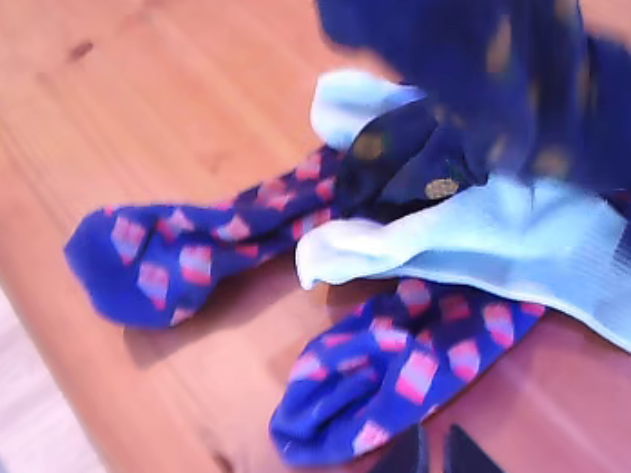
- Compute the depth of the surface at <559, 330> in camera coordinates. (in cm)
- about 38.4 cm
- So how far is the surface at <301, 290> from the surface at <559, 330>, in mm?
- about 137 mm
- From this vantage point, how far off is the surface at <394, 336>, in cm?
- about 37.2 cm
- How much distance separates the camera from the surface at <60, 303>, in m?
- about 0.475 m
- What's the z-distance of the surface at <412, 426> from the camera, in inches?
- about 14.2 in
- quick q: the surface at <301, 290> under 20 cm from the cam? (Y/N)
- N
